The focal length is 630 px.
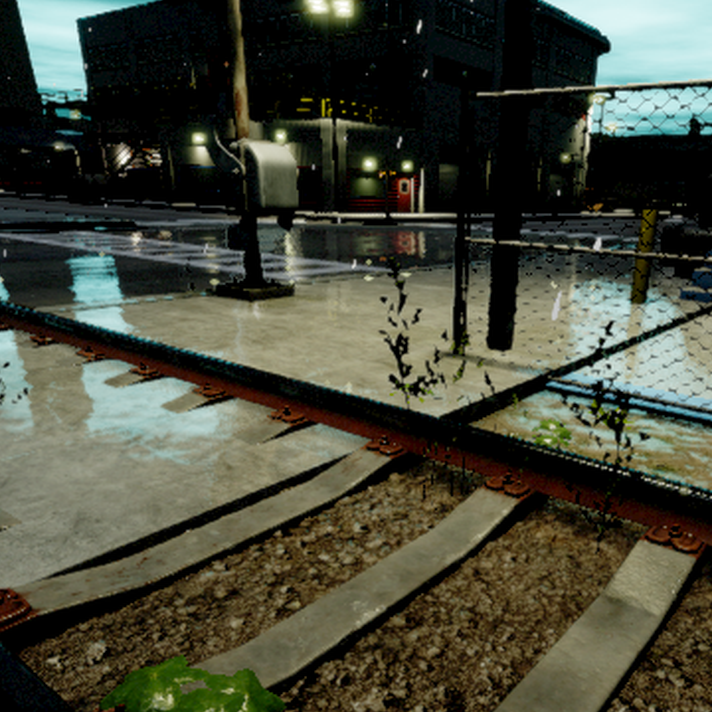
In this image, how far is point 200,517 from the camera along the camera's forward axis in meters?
2.77

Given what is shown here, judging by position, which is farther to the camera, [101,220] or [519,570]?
[101,220]

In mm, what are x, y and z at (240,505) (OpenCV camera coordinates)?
(-509, 691, 2910)

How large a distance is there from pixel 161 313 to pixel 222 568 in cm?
532

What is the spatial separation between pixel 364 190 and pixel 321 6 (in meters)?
9.24

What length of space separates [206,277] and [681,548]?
36.5 feet

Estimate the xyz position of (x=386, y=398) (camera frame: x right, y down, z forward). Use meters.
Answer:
(0.23, 0.31, 4.31)

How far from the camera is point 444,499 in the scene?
289 cm

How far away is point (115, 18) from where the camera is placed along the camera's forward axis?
2548 inches

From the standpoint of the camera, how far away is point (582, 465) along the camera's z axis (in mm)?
2600

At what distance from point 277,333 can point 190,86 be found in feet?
172

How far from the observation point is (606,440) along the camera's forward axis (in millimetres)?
3865

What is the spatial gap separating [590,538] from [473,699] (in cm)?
106

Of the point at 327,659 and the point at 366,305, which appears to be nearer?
the point at 327,659

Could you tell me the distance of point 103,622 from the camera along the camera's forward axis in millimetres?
2131

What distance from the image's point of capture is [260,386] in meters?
4.16

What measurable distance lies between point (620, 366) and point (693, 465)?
2160mm

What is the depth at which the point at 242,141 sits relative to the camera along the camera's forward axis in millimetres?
7768

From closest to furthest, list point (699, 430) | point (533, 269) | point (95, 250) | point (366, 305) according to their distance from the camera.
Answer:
1. point (699, 430)
2. point (366, 305)
3. point (533, 269)
4. point (95, 250)

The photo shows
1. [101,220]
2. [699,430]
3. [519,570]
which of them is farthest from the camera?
[101,220]

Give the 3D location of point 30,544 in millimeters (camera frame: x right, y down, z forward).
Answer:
(-1225, 744, 2565)

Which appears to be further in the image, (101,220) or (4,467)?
(101,220)

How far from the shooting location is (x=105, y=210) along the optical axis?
132ft
